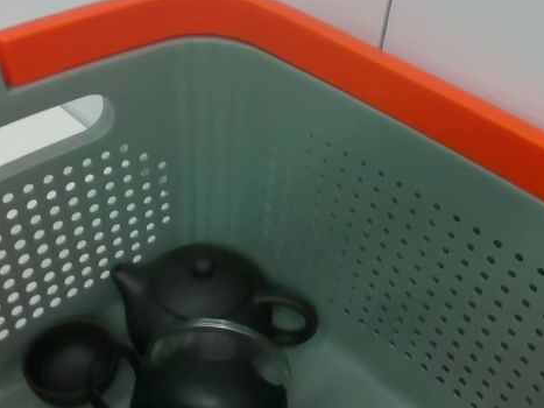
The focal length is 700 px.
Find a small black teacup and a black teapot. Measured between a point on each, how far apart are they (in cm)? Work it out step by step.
Small black teacup: at (71, 361), depth: about 38.7 cm
Black teapot: at (210, 294), depth: about 37.9 cm
Offset across the image: about 8.5 cm
Depth offset = 38.7 - 37.9 = 0.8 cm
Straight-line distance = sqrt(offset across the image^2 + depth offset^2) = sqrt(8.5^2 + 0.8^2) = 8.5 cm
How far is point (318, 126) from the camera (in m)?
0.344
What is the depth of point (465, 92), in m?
0.288
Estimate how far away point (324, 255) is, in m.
0.390
